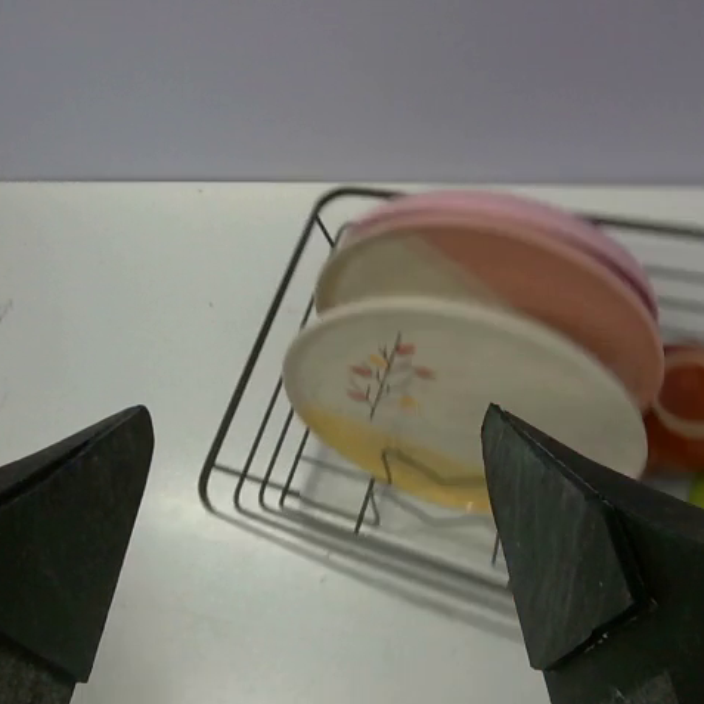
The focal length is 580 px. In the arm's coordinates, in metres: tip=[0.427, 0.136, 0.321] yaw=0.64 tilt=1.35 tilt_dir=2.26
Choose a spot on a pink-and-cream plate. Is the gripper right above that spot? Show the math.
Pink-and-cream plate: at (517, 273)
Spot straight below the gripper: (434, 563)
Gap right in the image ≈ 0.065 m
Gap up in the image ≈ 0.105 m
Image right, in the arm's axes = (cos(yaw), sin(yaw)) = (cos(0.64), sin(0.64)) = (0.802, 0.597)
Image up, in the arm's axes = (-sin(yaw), cos(yaw)) = (-0.597, 0.802)
Move = gap right · image right + gap up · image up = 0.065 · (0.802, 0.597) + 0.105 · (-0.597, 0.802) = (-0.011, 0.123) m
New position = tip + move = (0.427, 0.136) + (-0.011, 0.123) = (0.416, 0.259) m
Length of the move = √((-0.011)² + 0.123²) = 0.123 m
Lined up (within 0.02 m)? 0.123 ≥ 0.02, so no
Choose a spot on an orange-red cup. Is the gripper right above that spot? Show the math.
Orange-red cup: at (695, 406)
Spot straight below the gripper: (434, 563)
Gap right in the image ≈ 0.173 m
Gap up in the image ≈ 0.080 m
Image right, in the arm's axes = (cos(yaw), sin(yaw)) = (cos(0.64), sin(0.64)) = (0.802, 0.597)
Image up, in the arm's axes = (-sin(yaw), cos(yaw)) = (-0.597, 0.802)
Move = gap right · image right + gap up · image up = 0.173 · (0.802, 0.597) + 0.080 · (-0.597, 0.802) = (0.091, 0.167) m
New position = tip + move = (0.427, 0.136) + (0.091, 0.167) = (0.518, 0.303) m
Length of the move = √(0.091² + 0.167²) = 0.190 m
Lined up (within 0.02 m)? 0.190 ≥ 0.02, so no
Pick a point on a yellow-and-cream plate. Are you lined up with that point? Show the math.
Yellow-and-cream plate: at (458, 391)
Spot straight below the gripper: (434, 563)
Gap right in the image ≈ 0.032 m
Gap up in the image ≈ 0.073 m
Image right, in the arm's axes = (cos(yaw), sin(yaw)) = (cos(0.64), sin(0.64)) = (0.802, 0.597)
Image up, in the arm's axes = (-sin(yaw), cos(yaw)) = (-0.597, 0.802)
Move = gap right · image right + gap up · image up = 0.032 · (0.802, 0.597) + 0.073 · (-0.597, 0.802) = (-0.018, 0.078) m
New position = tip + move = (0.427, 0.136) + (-0.018, 0.078) = (0.409, 0.214) m
Length of the move = √((-0.018)² + 0.078²) = 0.080 m
Lined up (within 0.02 m)? 0.080 ≥ 0.02, so no
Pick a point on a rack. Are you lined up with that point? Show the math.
Rack: at (250, 434)
Spot straight below the gripper: (434, 563)
Gap right in the image ≈ -0.146 m
Gap up in the image ≈ 0.106 m
Image right, in the arm's axes = (cos(yaw), sin(yaw)) = (cos(0.64), sin(0.64)) = (0.802, 0.597)
Image up, in the arm's axes = (-sin(yaw), cos(yaw)) = (-0.597, 0.802)
Move = gap right · image right + gap up · image up = -0.146 · (0.802, 0.597) + 0.106 · (-0.597, 0.802) = (-0.180, -0.002) m
New position = tip + move = (0.427, 0.136) + (-0.180, -0.002) = (0.247, 0.134) m
Length of the move = √((-0.180)² + (-0.002)²) = 0.180 m
Lined up (within 0.02 m)? 0.180 ≥ 0.02, so no
